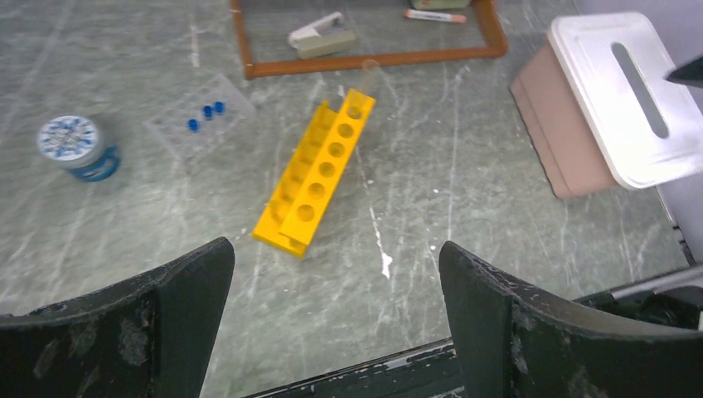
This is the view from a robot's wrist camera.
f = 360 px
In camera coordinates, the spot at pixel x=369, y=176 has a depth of 57.1 cm.
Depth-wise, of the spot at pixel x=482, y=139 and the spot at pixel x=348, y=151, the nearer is the spot at pixel x=348, y=151.
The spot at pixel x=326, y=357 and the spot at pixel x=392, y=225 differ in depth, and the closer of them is the spot at pixel x=326, y=357.
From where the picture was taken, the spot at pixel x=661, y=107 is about 54.5 cm away.
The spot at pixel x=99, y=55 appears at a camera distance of 52.4 cm.
